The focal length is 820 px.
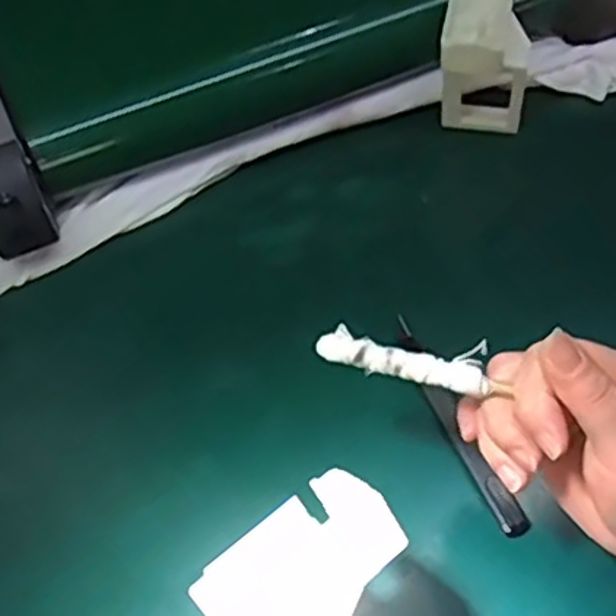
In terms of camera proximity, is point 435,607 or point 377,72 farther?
point 377,72

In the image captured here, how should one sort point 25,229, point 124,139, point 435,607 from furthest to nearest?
point 124,139 → point 25,229 → point 435,607

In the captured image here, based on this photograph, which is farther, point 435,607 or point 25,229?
point 25,229

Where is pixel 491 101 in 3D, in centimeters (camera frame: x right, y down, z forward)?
(13.0, -14.4, 60.5)

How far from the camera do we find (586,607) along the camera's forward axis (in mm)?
401

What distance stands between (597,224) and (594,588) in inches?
18.47

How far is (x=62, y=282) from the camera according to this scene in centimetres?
56.8

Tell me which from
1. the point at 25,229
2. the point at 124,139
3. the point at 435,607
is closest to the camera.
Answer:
the point at 435,607

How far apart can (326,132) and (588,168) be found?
29.2 cm

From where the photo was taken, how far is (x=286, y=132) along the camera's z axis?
611 millimetres

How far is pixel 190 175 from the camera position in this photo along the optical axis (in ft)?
1.966

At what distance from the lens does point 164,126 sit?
23.17 inches

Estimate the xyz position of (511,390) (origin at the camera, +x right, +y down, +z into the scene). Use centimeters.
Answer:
(8.7, 3.6, 34.8)

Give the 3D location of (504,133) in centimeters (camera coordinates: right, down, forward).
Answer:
(14.3, -12.4, 61.7)

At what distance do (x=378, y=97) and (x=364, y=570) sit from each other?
0.387 m

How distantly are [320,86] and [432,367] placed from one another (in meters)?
0.306

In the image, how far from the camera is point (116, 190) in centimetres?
58.4

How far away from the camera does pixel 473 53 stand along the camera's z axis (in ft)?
1.774

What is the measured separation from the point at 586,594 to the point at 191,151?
392 mm

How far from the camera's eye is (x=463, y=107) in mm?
610

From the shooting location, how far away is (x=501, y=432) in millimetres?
349

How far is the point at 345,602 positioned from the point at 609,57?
1.569ft
